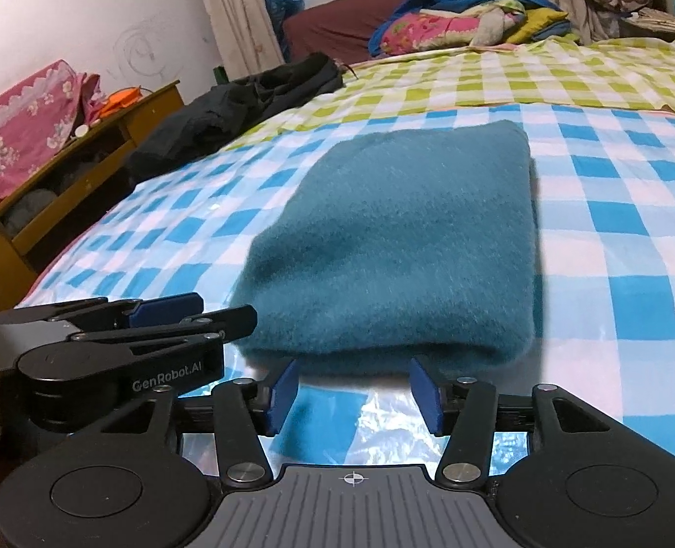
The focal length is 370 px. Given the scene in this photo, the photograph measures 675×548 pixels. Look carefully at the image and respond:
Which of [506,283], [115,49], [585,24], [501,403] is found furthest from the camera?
[115,49]

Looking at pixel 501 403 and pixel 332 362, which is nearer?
pixel 501 403

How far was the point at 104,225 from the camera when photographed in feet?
2.461

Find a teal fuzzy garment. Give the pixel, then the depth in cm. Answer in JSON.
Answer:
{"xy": [402, 241], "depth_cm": 23.4}

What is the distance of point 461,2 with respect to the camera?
1391 mm

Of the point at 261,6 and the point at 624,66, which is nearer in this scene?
the point at 624,66

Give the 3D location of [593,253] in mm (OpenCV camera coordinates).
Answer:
(205, -17, 244)

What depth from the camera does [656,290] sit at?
19.7 cm

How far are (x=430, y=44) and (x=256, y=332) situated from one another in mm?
1685

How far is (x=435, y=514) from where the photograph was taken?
0.150 feet

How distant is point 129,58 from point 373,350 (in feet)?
7.399

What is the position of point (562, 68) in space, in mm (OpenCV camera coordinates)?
(514, -480, 636)

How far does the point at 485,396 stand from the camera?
8.5 centimetres

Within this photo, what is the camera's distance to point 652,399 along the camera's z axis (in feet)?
0.497

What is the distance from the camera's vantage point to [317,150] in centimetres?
57.6

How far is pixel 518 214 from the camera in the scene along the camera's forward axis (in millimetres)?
201

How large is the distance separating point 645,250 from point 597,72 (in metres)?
0.647

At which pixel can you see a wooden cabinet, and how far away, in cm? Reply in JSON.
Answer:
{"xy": [58, 182], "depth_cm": 101.6}

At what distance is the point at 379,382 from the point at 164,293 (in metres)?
0.281
